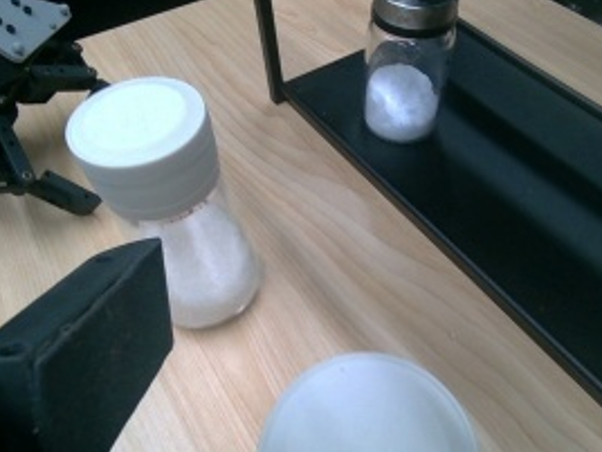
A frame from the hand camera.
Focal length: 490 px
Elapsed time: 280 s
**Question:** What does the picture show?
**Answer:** A close view of a wooden surface with a white-capped container of white grains, a round white object, a black rack holding a glass jar, and black robot parts.

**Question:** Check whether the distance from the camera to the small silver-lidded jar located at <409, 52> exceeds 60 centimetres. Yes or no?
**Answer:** No.

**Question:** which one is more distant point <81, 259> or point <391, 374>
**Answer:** Point <81, 259>.

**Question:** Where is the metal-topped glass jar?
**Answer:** On the black rack

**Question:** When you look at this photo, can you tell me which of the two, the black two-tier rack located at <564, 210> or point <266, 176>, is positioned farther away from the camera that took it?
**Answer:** Point <266, 176>.

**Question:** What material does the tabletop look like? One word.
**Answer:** Wood

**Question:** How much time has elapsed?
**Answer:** 280 seconds have elapsed.

